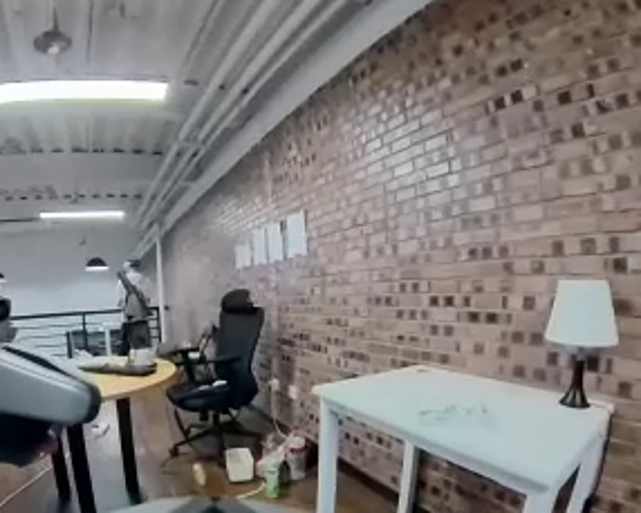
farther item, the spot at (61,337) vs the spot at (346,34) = the spot at (61,337)
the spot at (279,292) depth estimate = 2.50 meters
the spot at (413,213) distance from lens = 1.59 meters
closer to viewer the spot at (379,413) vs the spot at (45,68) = the spot at (379,413)
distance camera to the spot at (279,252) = 2.50 meters
